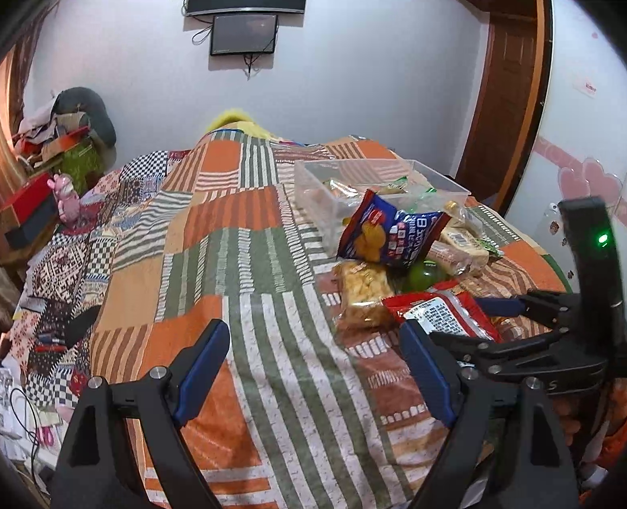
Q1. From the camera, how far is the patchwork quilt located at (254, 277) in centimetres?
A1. 28.4 cm.

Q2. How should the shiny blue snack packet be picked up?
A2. Pinch it gently by an edge so the contents don't get crushed.

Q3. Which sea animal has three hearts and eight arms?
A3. an octopus

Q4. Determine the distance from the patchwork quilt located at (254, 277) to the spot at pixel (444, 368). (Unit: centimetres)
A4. 24.2 cm.

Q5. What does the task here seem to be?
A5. Packaged food seems to be getting moved into or out of a clear plastic bin using grippers.

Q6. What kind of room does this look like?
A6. a bedroom

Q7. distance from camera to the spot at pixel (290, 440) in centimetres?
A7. 15.8 cm.

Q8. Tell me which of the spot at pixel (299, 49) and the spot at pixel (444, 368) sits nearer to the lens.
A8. The spot at pixel (444, 368).

